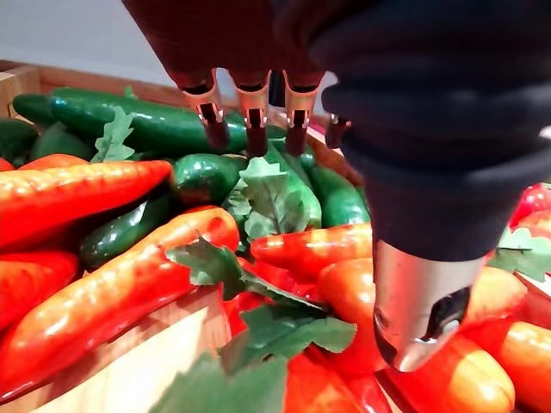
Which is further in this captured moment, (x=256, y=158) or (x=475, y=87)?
(x=256, y=158)

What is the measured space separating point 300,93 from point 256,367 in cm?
11.8

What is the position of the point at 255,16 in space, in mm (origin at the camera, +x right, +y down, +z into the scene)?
(-7, -50, 65)

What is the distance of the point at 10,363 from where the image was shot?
0.10m

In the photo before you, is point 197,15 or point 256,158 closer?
point 197,15

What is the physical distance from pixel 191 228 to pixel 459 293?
0.14 m

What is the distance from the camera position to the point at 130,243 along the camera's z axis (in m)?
0.17

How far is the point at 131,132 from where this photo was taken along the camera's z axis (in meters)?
0.21

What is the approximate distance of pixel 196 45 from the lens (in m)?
0.08

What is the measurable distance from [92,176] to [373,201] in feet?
0.51

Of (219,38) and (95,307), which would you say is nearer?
(219,38)

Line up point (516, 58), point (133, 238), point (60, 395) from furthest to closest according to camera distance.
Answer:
1. point (133, 238)
2. point (60, 395)
3. point (516, 58)

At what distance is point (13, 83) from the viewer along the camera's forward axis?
0.31m

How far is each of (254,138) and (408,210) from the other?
0.402 ft

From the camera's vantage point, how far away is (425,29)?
0.04 m

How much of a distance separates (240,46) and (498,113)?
6.7cm

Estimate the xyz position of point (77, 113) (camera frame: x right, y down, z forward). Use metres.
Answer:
(-0.182, -0.090, 0.229)

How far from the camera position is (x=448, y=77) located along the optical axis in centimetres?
4.5

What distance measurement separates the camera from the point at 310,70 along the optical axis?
0.300 feet

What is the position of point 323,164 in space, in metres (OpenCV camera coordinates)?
(0.046, -0.057, 0.298)

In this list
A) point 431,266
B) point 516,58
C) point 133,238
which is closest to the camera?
point 516,58

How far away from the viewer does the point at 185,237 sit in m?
0.16

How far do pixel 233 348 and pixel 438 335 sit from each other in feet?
0.21
